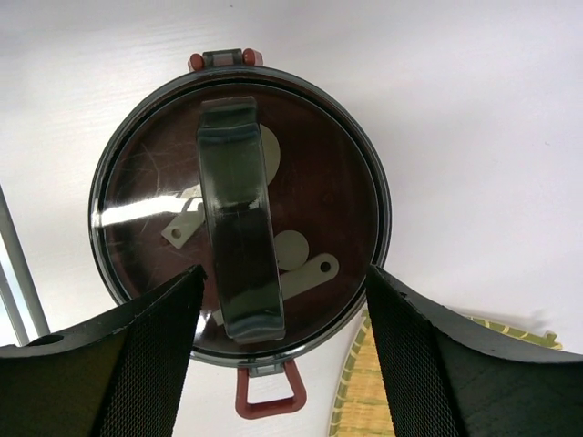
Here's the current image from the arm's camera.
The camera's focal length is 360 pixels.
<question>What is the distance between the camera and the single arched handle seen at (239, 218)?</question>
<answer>13.3 cm.</answer>
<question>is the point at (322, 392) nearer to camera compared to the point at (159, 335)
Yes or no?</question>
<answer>No.</answer>
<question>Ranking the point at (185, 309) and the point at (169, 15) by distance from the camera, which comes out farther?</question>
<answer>The point at (169, 15).</answer>
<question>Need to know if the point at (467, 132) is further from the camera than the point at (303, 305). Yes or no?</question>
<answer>Yes.</answer>
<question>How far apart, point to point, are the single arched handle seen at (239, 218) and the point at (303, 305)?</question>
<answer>7.7 cm.</answer>
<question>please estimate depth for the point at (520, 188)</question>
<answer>37.1 cm.</answer>
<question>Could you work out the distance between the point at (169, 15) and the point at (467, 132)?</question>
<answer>30.3 cm.</answer>
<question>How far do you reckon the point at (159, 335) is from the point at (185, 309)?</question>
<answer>2.3 cm.</answer>
